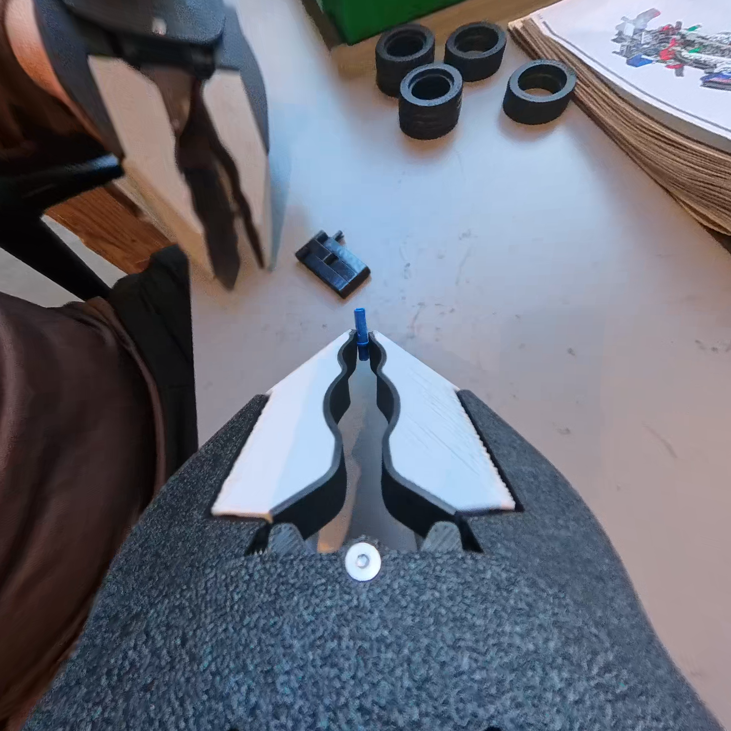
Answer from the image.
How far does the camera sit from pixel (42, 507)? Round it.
18 cm.

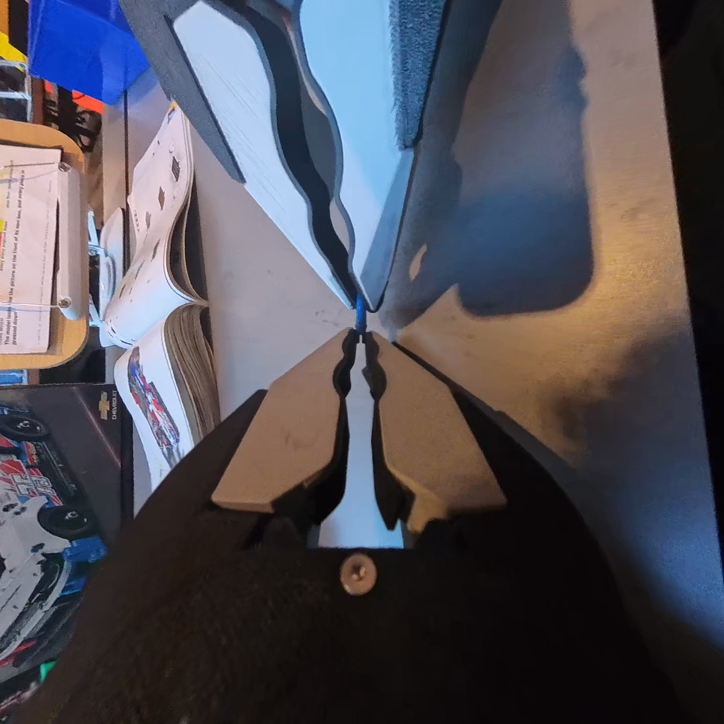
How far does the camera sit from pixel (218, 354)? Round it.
28 cm.

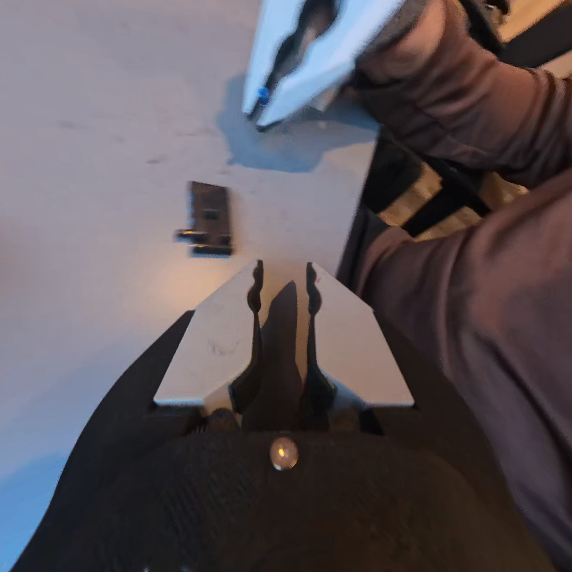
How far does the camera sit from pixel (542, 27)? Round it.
82 cm.

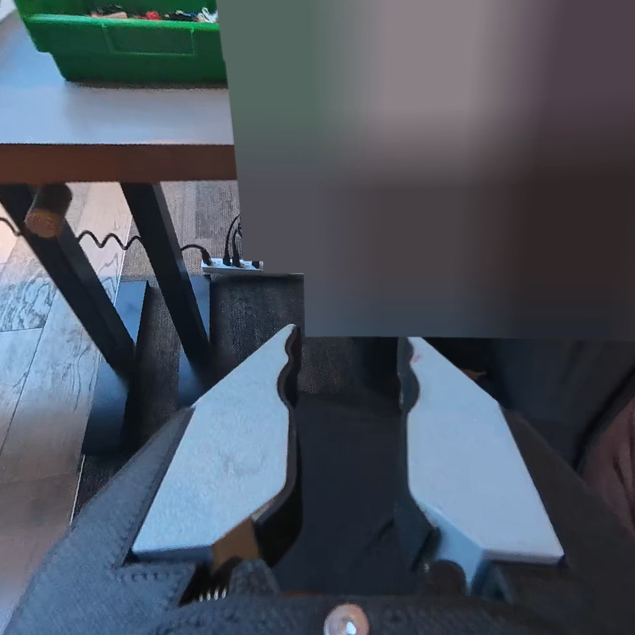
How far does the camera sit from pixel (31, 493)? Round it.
78 cm.

